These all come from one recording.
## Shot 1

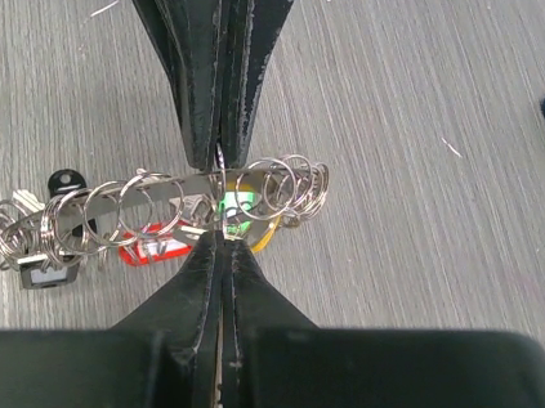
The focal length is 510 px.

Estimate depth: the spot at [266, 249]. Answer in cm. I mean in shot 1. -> 33.3
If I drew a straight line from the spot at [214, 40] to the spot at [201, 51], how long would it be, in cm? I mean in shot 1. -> 0.4
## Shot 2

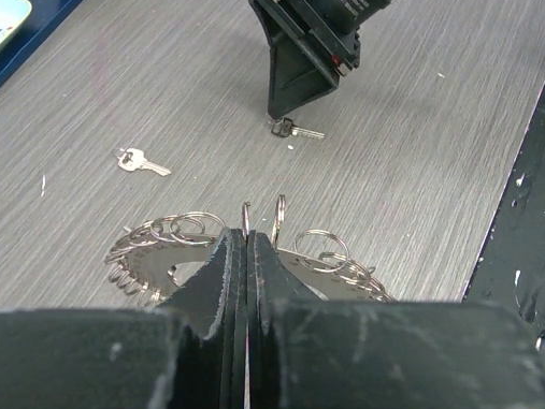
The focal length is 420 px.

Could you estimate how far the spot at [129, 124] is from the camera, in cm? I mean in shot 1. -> 31.6
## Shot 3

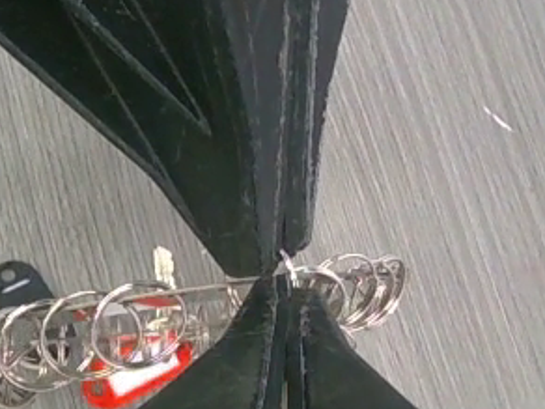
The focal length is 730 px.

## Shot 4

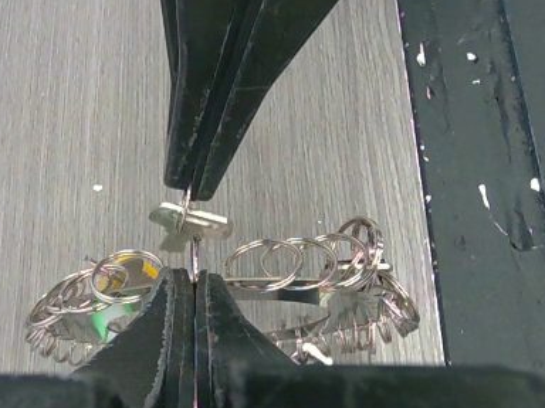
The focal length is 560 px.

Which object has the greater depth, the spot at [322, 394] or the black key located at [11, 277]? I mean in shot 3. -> black key located at [11, 277]
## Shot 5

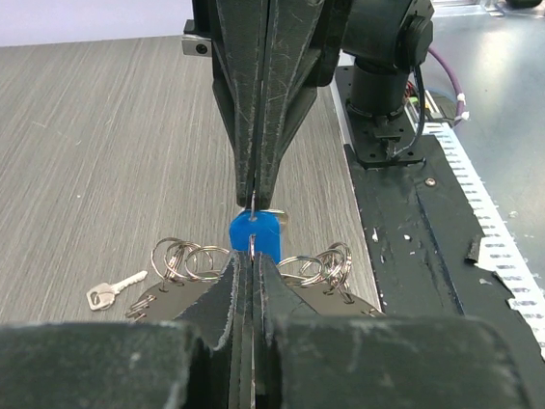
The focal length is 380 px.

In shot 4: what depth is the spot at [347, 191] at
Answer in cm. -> 32.4
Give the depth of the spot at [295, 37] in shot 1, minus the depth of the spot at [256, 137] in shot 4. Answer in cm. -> 5.3
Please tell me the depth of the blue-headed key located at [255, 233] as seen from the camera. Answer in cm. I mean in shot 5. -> 15.0
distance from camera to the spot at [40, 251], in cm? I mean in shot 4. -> 31.9
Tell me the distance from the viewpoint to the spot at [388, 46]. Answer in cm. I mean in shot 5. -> 35.7
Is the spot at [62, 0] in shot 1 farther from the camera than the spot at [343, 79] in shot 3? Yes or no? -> No
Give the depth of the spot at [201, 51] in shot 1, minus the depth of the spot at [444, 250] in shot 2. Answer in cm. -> -23.9
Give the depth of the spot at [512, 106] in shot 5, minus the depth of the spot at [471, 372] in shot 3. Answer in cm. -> 9.1
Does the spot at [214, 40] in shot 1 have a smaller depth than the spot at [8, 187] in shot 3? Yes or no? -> Yes
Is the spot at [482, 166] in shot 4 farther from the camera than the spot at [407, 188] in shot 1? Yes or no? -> No
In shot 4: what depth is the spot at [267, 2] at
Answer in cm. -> 10.8
